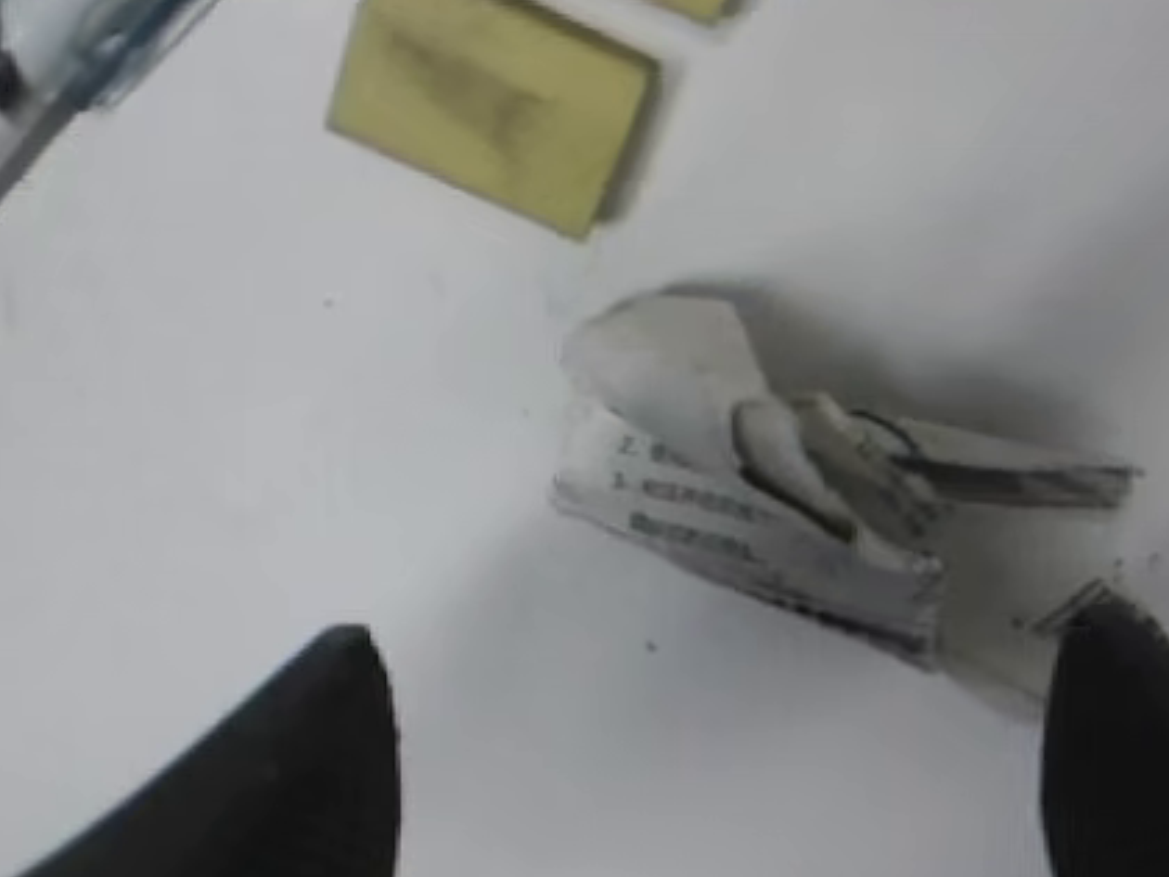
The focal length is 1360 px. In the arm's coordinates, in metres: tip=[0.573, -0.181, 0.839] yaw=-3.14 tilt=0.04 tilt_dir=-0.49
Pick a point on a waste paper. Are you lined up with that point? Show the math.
Waste paper: at (802, 480)
Spot straight below the gripper: (734, 516)
Error right in the picture ≈ 0.008 m
Error up in the picture ≈ 0.013 m
Picture right, in the arm's axes = (cos(yaw), sin(yaw)) = (cos(-3.14), sin(-3.14)) = (-1.000, -0.002)
Picture up, in the arm's axes = (-sin(yaw), cos(yaw)) = (0.002, -1.000)
Move = error right × picture right + error up × picture up = 0.008 × (-1.000, -0.002) + 0.013 × (0.002, -1.000) = (-0.008, -0.013) m
Target = tip + move = (0.573, -0.181) + (-0.008, -0.013) = (0.565, -0.194) m
Distance to move = √((-0.008)² + (-0.013)²) = 0.015 m
Lined up (within 0.02 m)? 0.015 < 0.02, so yes
